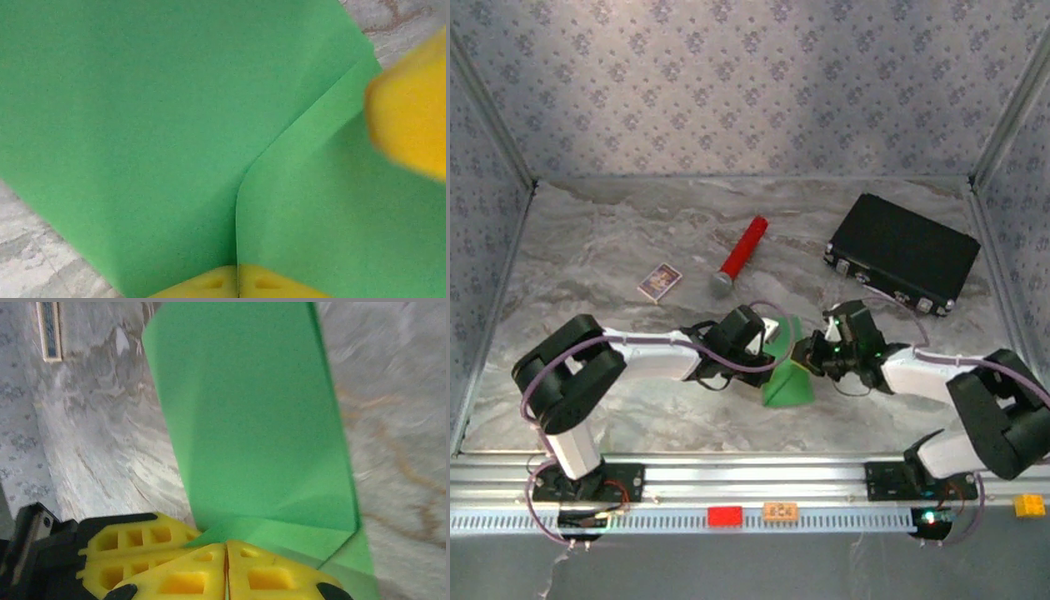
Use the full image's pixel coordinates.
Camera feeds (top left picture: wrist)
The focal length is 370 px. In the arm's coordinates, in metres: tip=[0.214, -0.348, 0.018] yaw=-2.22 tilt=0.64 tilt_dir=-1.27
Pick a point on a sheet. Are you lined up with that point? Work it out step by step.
Sheet: at (133, 92)
Spot straight below the gripper: (233, 285)
Offset right in the picture: about -0.026 m
Offset up in the picture: about 0.048 m
Picture right, in the arm's axes = (cos(yaw), sin(yaw)) = (cos(-2.22), sin(-2.22)) = (-0.605, -0.797)
Picture up, in the arm's axes = (-sin(yaw), cos(yaw)) = (0.797, -0.605)
Move = offset right * picture right + offset up * picture up = -0.026 * (-0.605, -0.797) + 0.048 * (0.797, -0.605) = (0.054, -0.008) m
Target = tip + move = (0.214, -0.348) + (0.054, -0.008) = (0.268, -0.356) m
Length of the move = sqrt(0.054^2 + (-0.008)^2) = 0.055 m
Lined up (within 0.02 m)? 0.055 >= 0.02, so no
